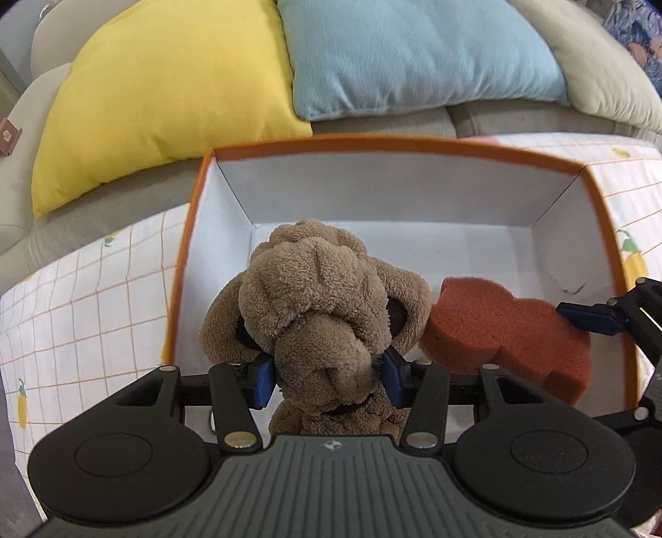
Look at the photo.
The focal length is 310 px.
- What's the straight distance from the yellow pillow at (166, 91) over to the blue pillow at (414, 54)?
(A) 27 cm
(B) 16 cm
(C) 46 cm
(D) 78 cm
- A
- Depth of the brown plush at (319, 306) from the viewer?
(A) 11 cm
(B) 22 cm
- A
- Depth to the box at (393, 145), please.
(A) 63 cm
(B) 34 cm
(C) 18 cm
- C
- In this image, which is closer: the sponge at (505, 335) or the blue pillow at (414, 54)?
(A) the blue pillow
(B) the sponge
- B
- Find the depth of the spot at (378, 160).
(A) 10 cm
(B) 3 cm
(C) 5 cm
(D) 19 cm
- D
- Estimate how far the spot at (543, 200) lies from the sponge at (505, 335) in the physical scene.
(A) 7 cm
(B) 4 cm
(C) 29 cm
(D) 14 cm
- D
